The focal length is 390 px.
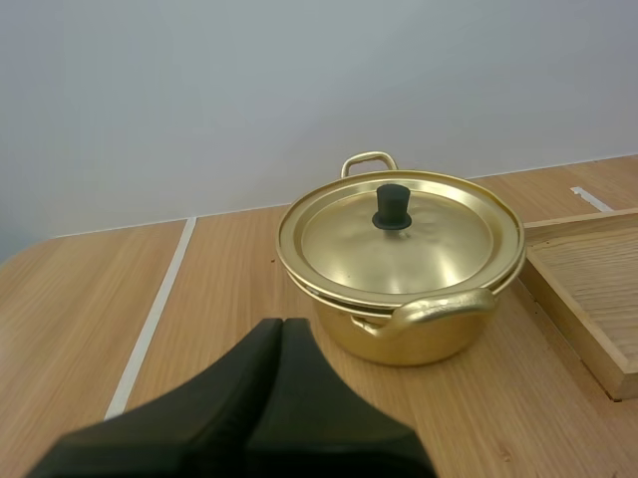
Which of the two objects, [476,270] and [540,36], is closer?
[476,270]

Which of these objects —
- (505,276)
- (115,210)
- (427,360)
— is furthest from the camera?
(115,210)

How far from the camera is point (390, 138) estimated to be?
0.45 meters

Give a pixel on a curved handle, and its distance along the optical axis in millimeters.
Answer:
(440, 310), 185 millimeters

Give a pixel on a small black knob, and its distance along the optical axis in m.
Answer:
(393, 206), 0.259 m

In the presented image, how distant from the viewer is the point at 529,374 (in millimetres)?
248

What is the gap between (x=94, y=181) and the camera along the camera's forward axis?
1.491 ft

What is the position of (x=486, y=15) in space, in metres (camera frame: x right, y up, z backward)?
(0.163, 0.226, -0.388)

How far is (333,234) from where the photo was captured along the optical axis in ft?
0.92

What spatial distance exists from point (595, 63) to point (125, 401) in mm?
556

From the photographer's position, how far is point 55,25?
36.4cm

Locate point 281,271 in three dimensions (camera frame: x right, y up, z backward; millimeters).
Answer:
(-43, -32, -372)

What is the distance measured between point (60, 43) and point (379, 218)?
0.36m

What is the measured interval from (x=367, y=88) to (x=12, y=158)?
40.4cm

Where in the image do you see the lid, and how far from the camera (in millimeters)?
(399, 240), 257 millimeters

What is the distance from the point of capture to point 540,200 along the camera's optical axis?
0.42 meters

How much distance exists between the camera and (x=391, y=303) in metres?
0.21

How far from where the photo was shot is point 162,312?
0.34 m

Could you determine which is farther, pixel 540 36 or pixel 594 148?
pixel 594 148

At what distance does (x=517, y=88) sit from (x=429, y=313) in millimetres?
360
